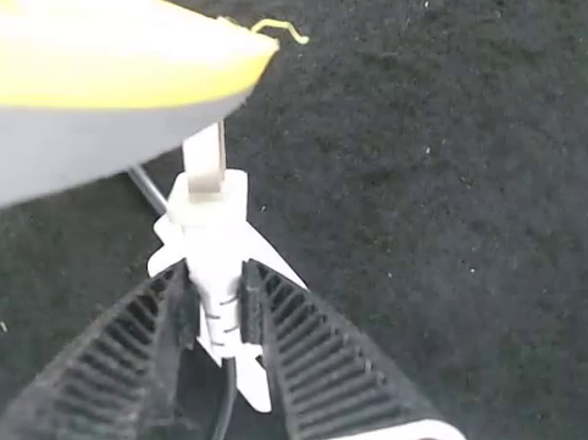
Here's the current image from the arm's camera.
Calculate the distance from the spot at pixel (299, 68) to the white two-prong plug located at (210, 218). Round it.
=> ~0.08 m
Calculate the distance from the spot at pixel (575, 368) to the spot at pixel (109, 66). Round it.
=> ~0.16 m
Calculate the distance from the spot at pixel (475, 213) to the spot at pixel (454, 67). Round it.
=> ~0.05 m
Calculate the distance from the spot at pixel (564, 421) to the spot at pixel (421, 62). Round it.
=> ~0.11 m
Find the distance between the white two-prong plug located at (210, 218) and the camera. Round it.
=> ~0.11 m
